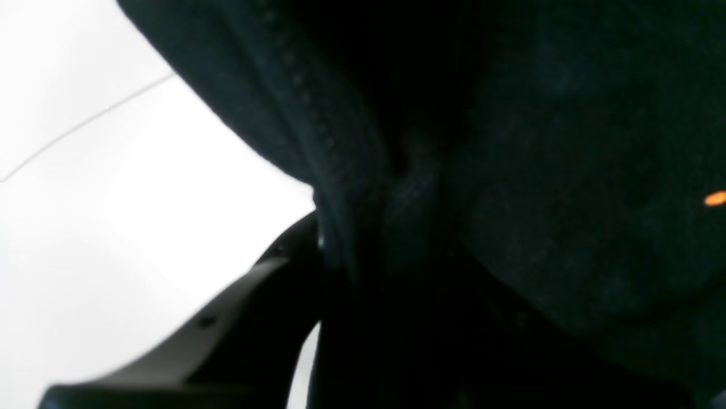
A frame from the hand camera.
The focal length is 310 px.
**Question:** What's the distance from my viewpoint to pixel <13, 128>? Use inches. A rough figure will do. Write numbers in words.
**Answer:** Seven inches

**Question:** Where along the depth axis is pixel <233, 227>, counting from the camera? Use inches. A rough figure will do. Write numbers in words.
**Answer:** Six inches

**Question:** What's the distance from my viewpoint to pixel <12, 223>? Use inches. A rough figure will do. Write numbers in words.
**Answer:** Eight inches

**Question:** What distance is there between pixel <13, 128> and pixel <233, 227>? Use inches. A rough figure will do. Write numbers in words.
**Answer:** Six inches

